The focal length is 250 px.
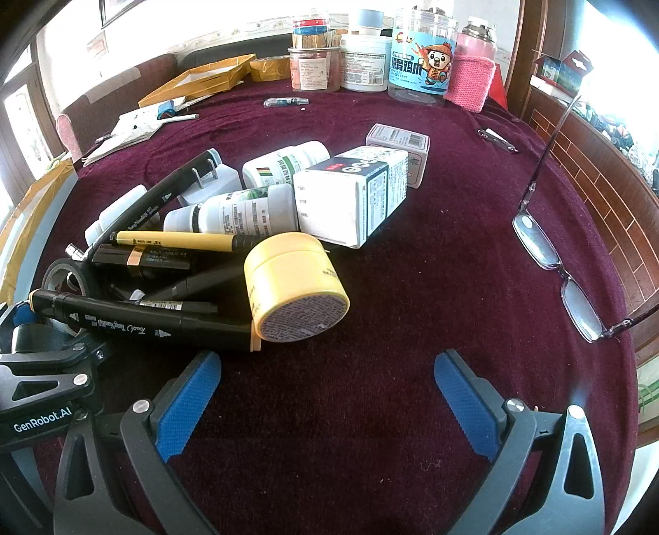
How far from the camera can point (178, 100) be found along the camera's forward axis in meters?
0.343

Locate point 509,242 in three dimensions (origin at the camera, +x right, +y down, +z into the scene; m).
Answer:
(0.135, -0.026, 0.153)

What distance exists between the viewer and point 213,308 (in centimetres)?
11.4

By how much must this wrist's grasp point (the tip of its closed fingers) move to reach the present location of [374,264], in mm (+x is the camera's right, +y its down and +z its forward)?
(25, -44, 12)

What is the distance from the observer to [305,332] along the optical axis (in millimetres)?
111

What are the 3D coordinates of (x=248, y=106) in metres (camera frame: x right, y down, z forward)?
(-0.120, -0.256, 0.302)

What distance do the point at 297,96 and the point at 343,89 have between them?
0.279 feet

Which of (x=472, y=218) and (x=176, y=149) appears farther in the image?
(x=176, y=149)

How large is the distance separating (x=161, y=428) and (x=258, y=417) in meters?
0.050

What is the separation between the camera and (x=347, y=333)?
119 mm

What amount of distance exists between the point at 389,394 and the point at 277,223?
99 mm

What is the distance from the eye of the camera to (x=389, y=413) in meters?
0.097

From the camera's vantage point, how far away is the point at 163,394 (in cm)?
6.8

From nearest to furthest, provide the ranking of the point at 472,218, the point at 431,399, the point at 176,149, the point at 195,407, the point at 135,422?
1. the point at 135,422
2. the point at 195,407
3. the point at 431,399
4. the point at 472,218
5. the point at 176,149

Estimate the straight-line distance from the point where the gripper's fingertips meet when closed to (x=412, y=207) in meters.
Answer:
0.112

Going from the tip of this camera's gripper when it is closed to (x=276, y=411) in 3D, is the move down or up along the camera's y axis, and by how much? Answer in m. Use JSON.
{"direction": "down", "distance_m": 0.022}

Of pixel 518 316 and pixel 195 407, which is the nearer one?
pixel 195 407

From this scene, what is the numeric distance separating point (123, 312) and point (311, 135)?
230 mm

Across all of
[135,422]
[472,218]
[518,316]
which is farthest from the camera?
[472,218]

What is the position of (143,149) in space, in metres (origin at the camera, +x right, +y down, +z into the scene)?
(-0.269, -0.185, 0.258)

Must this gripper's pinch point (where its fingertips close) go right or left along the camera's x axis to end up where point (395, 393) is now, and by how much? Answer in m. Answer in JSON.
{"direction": "right", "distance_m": 0.029}

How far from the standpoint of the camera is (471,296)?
0.130 m

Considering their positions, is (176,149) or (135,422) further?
(176,149)

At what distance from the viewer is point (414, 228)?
0.158m

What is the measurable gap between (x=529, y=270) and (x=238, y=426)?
204 millimetres

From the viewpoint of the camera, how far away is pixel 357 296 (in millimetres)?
130

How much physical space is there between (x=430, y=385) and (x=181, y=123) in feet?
1.472
